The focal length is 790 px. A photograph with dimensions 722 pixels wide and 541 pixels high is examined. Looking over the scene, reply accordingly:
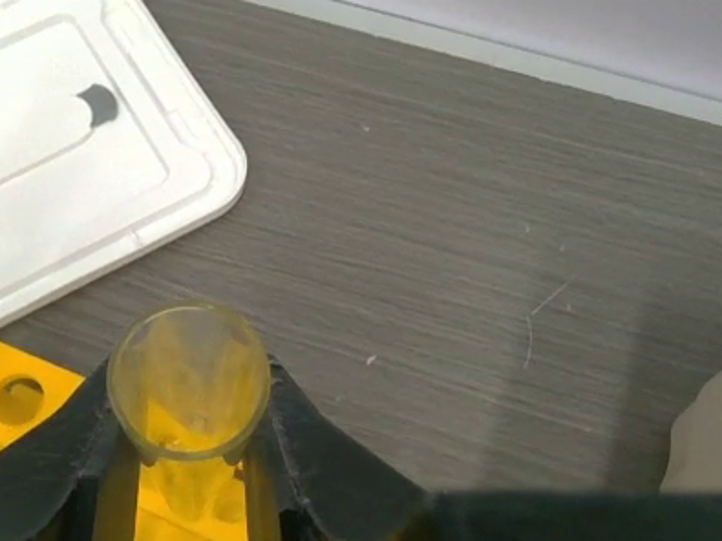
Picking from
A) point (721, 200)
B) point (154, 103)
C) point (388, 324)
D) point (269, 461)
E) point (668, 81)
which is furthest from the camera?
point (668, 81)

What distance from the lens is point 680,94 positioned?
21.02 inches

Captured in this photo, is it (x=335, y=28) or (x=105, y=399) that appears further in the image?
(x=335, y=28)

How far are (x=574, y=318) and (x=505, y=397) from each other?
61 millimetres

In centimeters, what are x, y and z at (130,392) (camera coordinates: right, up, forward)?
(-3.4, -1.8, 11.4)

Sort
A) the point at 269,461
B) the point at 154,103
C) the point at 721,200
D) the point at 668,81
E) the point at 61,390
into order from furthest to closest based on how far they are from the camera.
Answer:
the point at 668,81 → the point at 721,200 → the point at 154,103 → the point at 61,390 → the point at 269,461

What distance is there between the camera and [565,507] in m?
0.037

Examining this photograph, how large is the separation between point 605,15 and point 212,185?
0.851ft

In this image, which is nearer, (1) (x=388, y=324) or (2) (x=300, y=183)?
(1) (x=388, y=324)

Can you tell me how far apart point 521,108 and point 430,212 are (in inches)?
3.72

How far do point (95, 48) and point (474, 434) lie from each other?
321 mm

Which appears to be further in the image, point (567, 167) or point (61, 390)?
point (567, 167)

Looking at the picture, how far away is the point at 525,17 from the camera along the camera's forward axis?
0.525 meters

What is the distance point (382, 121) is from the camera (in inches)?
19.32

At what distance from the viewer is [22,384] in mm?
310

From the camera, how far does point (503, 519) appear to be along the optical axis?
0.036 m

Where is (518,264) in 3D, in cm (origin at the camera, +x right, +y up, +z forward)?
(8.3, 0.4, 46.1)

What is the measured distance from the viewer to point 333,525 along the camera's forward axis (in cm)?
7.0

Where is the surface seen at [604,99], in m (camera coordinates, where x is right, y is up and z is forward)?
(0.143, 0.104, 0.516)

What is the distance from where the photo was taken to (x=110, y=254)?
0.422m

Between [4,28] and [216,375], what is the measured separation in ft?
1.474

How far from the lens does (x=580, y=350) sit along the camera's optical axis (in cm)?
44.4

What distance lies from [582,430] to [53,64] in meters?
0.371
